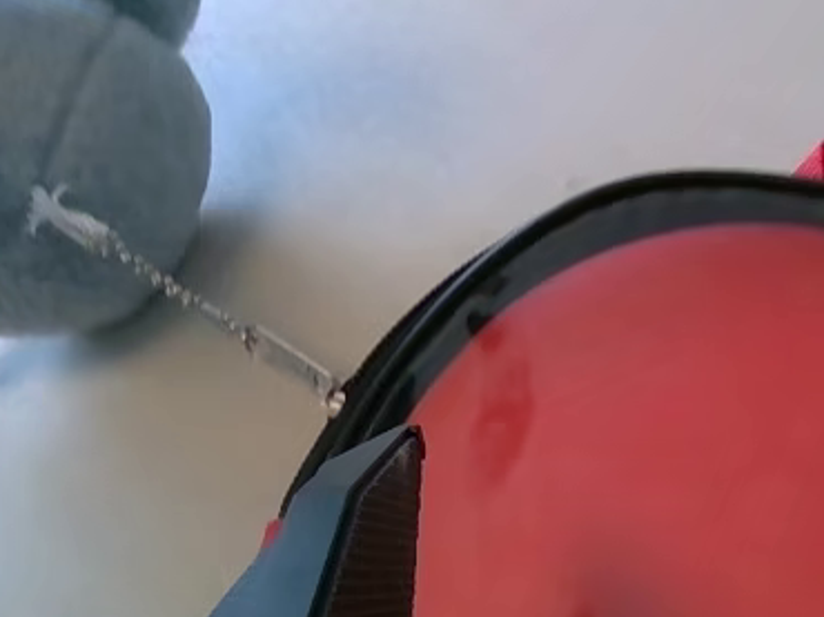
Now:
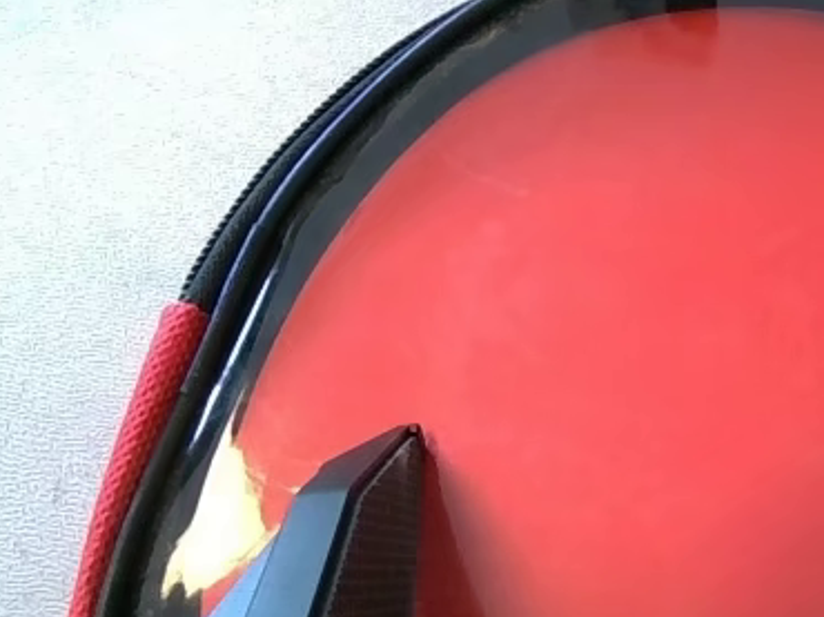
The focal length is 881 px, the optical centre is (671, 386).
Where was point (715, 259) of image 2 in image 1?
[685, 424]
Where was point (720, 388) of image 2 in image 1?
[694, 525]
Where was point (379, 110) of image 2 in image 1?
[428, 340]
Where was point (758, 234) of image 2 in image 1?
[718, 401]
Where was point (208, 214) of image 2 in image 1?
[306, 431]
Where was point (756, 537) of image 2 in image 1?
out of view
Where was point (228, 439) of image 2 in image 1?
hidden
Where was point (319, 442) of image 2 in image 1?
hidden
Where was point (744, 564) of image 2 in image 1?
out of view
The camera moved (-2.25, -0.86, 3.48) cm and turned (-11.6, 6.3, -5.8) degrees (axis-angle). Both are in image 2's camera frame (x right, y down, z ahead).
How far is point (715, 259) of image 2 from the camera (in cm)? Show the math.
In image 1: (685, 424)
Lens distortion: small
With the camera's turn undone = (685, 424) rotated by (11.6, -6.3, 5.8) degrees = (592, 241)
Shift in x = 592 - 715 = -123 px
Pixels from centre = 592 - 671 = -79 px
Depth = (focal length * move right - pixels from centre * move ahead) / shift = (881 * (-2.25) - (-79) * 3.48) / (-123) = (-1982.25 - (-274.92)) / (-123) = -1707.33 / (-123) = 13.9 cm
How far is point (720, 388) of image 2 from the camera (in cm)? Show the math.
In image 1: (694, 525)
Lens distortion: small
With the camera's turn undone = (694, 525) rotated by (11.6, -6.3, 5.8) degrees = (592, 342)
Shift in x = 592 - 720 = -128 px
Pixels from centre = 592 - 671 = -79 px
Depth = (focal length * move right - pixels from centre * move ahead) / shift = (881 * (-2.25) - (-79) * 3.48) / (-128) = (-1982.25 - (-274.92)) / (-128) = -1707.33 / (-128) = 13.3 cm
